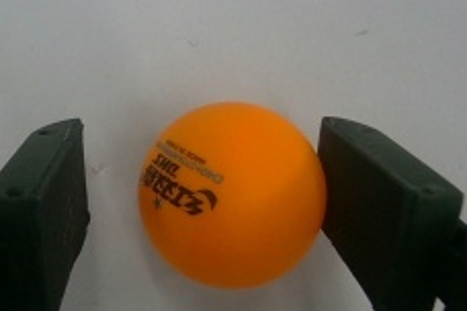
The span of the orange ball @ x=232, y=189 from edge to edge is 0.035 m.
